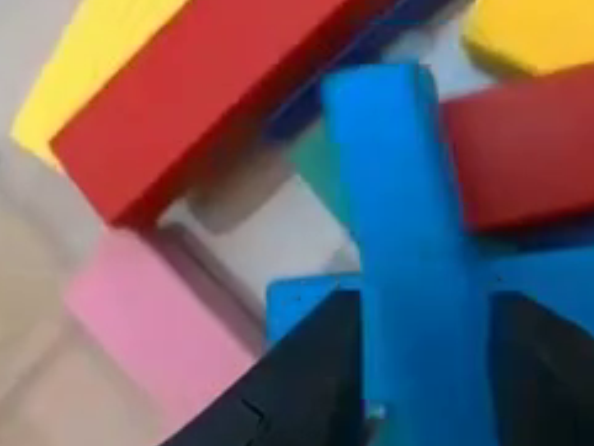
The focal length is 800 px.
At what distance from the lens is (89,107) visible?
16.1 cm

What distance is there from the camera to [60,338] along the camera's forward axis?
19.9 centimetres

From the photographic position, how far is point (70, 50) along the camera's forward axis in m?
0.179

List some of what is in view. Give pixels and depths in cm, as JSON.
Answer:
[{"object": "blue bar", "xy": [412, 282], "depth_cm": 12.0}]

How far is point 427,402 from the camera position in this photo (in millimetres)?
118

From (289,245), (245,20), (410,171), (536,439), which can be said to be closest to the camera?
(536,439)

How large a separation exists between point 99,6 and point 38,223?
5.7cm

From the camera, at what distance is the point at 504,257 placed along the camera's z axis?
134mm

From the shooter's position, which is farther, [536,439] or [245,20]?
[245,20]

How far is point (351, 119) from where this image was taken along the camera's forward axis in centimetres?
12.4

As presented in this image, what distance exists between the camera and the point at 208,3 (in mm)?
153

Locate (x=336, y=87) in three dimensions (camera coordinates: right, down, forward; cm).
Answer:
(0.6, -2.1, 12.5)

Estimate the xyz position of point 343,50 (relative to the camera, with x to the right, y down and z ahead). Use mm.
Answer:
(10, -35, 159)

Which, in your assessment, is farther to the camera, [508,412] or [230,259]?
[230,259]

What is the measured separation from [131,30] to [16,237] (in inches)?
2.54

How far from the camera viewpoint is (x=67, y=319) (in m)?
0.198

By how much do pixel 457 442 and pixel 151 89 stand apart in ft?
0.286

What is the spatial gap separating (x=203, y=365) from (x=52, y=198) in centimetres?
6.5
